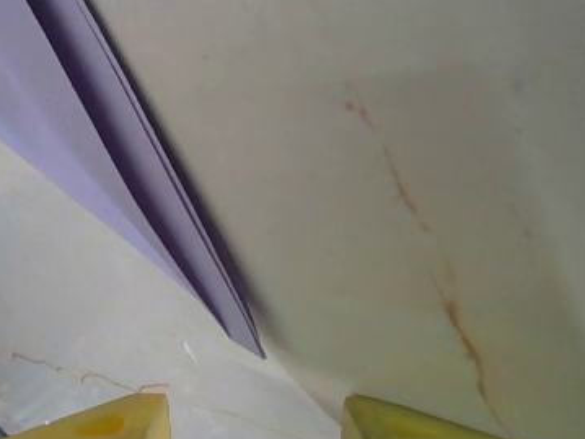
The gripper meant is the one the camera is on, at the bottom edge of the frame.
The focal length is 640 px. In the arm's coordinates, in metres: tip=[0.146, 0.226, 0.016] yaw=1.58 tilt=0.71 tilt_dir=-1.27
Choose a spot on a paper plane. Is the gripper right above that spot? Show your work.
Paper plane: at (59, 82)
Spot straight below the gripper: (292, 390)
Gap right in the image ≈ -0.046 m
Gap up in the image ≈ 0.037 m
Image right, in the arm's axes = (cos(yaw), sin(yaw)) = (cos(1.58), sin(1.58)) = (-0.009, 1.000)
Image up, in the arm's axes = (-sin(yaw), cos(yaw)) = (-1.000, -0.009)
Move = gap right × image right + gap up × image up = -0.046 × (-0.009, 1.000) + 0.037 × (-1.000, -0.009) = (-0.037, -0.046) m
Target = tip + move = (0.146, 0.226) + (-0.037, -0.046) = (0.109, 0.180) m
Length of the move = √((-0.037)² + (-0.046)²) = 0.059 m
Lined up (within 0.02 m)? 0.059 ≥ 0.02, so no
